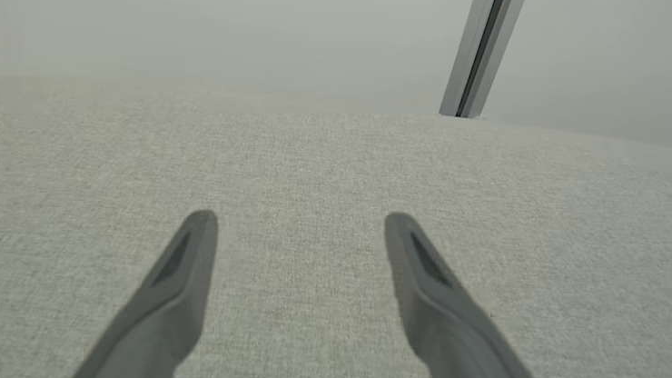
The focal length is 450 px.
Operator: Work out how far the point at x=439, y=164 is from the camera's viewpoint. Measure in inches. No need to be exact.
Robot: about 13 in
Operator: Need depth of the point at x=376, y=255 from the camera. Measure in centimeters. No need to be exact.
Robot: about 23 cm
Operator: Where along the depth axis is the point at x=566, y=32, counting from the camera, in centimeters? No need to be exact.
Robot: about 67 cm
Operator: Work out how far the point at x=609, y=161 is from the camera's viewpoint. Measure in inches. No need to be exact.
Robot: about 14 in
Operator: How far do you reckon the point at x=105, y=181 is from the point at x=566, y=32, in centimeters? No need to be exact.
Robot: about 67 cm
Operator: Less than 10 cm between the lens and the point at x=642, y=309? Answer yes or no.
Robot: no
